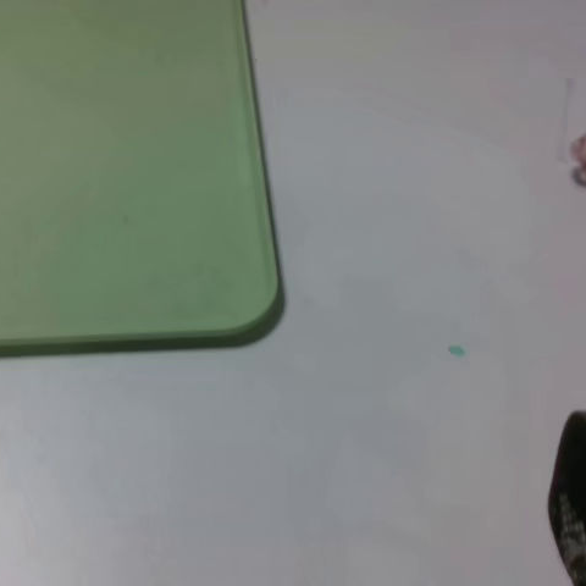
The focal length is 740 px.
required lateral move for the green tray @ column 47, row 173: left
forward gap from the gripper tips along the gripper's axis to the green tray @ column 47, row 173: 13.6 inches
